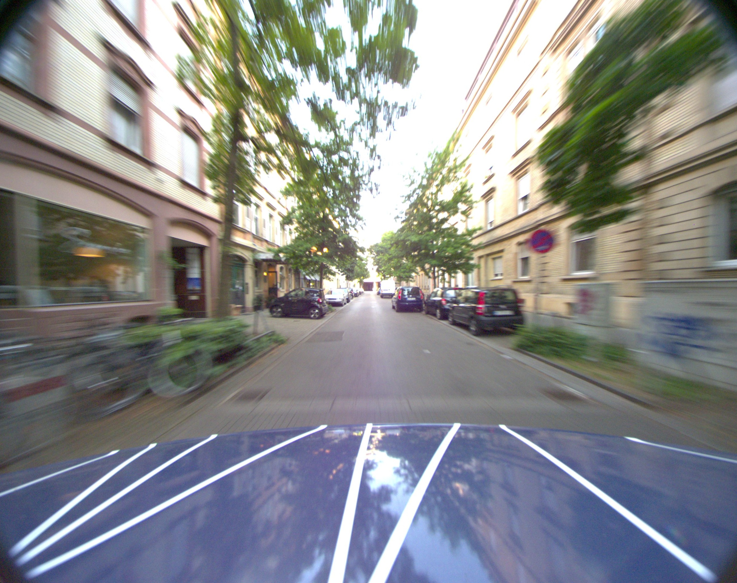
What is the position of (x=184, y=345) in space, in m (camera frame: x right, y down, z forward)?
(-2.63, 0.72, 3.67)

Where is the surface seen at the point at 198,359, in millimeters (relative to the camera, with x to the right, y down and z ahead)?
(-2488, 934, 3743)

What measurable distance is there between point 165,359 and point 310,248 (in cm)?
1078

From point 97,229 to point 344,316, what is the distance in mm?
10686

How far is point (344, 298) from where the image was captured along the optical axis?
22.4 m

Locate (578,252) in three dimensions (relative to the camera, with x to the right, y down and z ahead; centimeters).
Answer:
(818, -165, 1013)

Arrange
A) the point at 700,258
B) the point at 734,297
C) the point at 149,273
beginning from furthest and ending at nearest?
1. the point at 149,273
2. the point at 700,258
3. the point at 734,297

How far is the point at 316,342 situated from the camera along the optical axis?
26.8 feet

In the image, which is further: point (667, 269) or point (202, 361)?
point (667, 269)

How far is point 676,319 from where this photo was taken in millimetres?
4146

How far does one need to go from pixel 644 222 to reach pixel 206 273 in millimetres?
15793

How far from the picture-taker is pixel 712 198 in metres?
6.03

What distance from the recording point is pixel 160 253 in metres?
8.61

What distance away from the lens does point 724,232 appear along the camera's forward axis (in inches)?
241

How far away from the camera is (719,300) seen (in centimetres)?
364

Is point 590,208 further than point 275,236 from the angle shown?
No

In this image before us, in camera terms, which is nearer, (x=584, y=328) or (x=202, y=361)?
(x=202, y=361)

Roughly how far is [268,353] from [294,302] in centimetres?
628

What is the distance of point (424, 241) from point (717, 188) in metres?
11.4

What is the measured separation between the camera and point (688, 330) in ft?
13.1

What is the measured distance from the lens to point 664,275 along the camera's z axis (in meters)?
6.89

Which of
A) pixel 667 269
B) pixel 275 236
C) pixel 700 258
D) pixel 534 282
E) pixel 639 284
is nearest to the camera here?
pixel 700 258

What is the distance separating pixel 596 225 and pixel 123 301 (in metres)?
13.0
